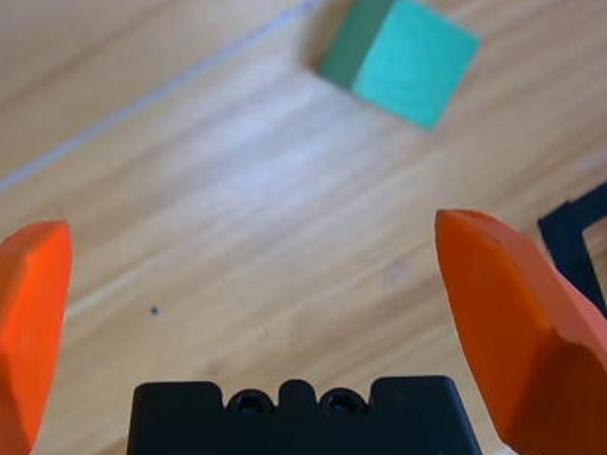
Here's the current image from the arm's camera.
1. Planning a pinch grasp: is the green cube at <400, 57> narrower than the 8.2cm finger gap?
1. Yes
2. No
1
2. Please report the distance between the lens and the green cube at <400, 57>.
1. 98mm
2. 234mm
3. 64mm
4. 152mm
2
